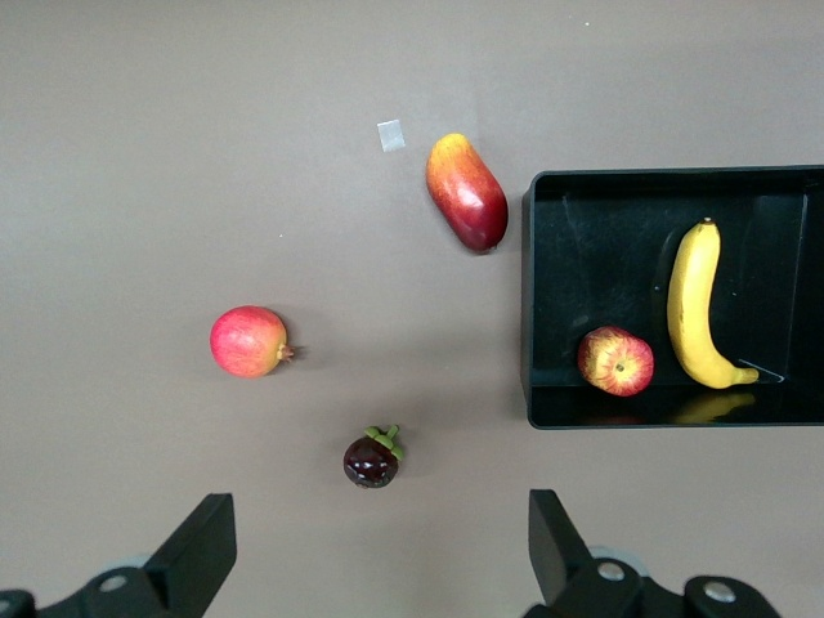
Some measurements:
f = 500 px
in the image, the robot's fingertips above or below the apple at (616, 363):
below
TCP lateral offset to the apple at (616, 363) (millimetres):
211 right
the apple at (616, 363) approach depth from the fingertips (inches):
13
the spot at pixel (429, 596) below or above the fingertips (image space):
below
